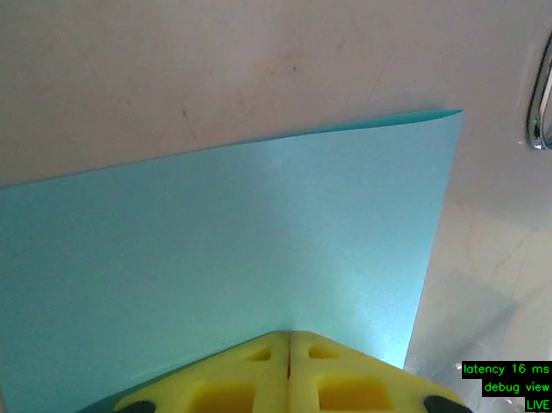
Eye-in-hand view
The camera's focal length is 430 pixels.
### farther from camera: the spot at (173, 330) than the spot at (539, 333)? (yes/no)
no

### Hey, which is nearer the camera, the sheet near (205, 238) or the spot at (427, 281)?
sheet near (205, 238)

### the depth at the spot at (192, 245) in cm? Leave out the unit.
6.9

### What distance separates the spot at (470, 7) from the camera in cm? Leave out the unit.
9.7

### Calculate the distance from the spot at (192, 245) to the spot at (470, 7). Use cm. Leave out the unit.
8.3

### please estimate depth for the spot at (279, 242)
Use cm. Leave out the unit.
8.2

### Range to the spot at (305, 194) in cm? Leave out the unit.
8.2

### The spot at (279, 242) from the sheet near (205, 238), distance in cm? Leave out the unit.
1.7

